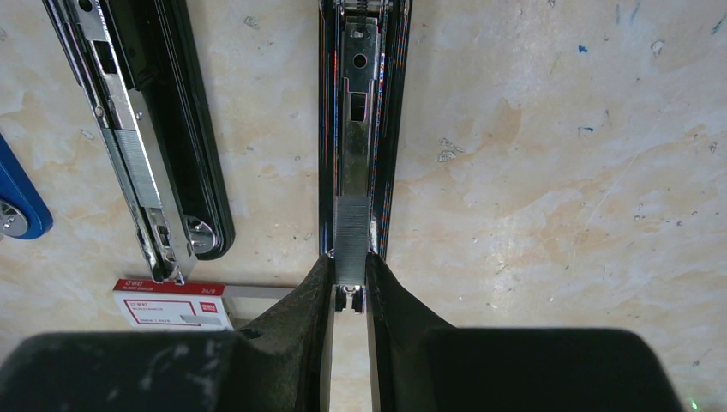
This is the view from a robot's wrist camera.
nearest to cam (pixel (103, 262)|pixel (572, 124)) ... Pixel (572, 124)
pixel (351, 221)/pixel (525, 207) closer to camera ... Pixel (351, 221)
depth gap pixel (501, 185) vs pixel (357, 167) ... 4 centimetres
pixel (705, 144) z-depth ... 15 centimetres
pixel (572, 124) → pixel (501, 185) length ... 4 centimetres
pixel (103, 262) ↔ pixel (351, 221) distance ... 19 centimetres
